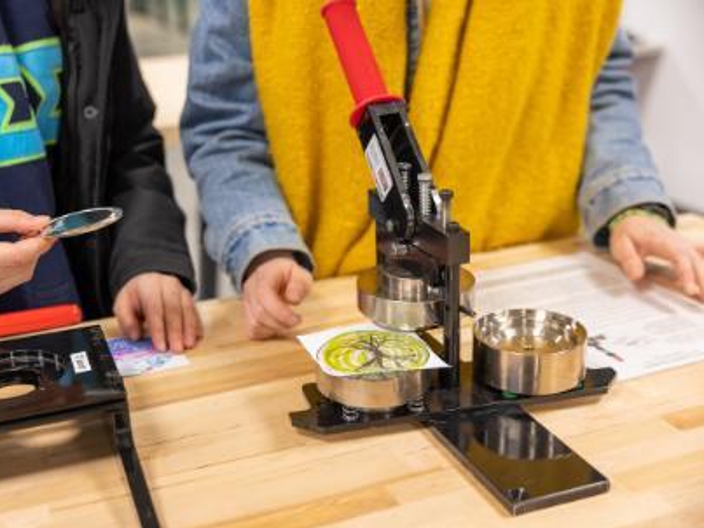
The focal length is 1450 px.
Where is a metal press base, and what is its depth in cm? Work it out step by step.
Location: (486, 439)
Edge pixels: (308, 401), (608, 481)
Apparent size = √((608 - 308)² + (481 - 401)²) = 310 px
True size ≈ 23.9 cm
Distance = focal length · true size / apparent size = 1450 · 23.9 / 310 = 111.8 cm
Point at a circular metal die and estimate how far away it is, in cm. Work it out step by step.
Location: (406, 298)
Edge pixels: (358, 298), (472, 299)
Apparent size = √((472 - 358)² + (299 - 298)²) = 114 px
True size ≈ 9.1 cm
Distance = focal length · true size / apparent size = 1450 · 9.1 / 114 = 115.7 cm
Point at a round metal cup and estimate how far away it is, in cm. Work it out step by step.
Location: (374, 389)
Edge pixels: (318, 389), (427, 389)
Apparent size = 427 - 318 = 109 px
True size ≈ 8.5 cm
Distance = focal length · true size / apparent size = 1450 · 8.5 / 109 = 113.1 cm
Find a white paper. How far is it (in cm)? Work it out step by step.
Location: (331, 334)
Edge pixels: (299, 340), (446, 364)
Apparent size = √((446 - 299)² + (364 - 340)²) = 149 px
True size ≈ 12.3 cm
Distance = focal length · true size / apparent size = 1450 · 12.3 / 149 = 119.7 cm
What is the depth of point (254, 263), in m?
1.373
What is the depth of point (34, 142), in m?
1.412
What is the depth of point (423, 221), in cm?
112.5
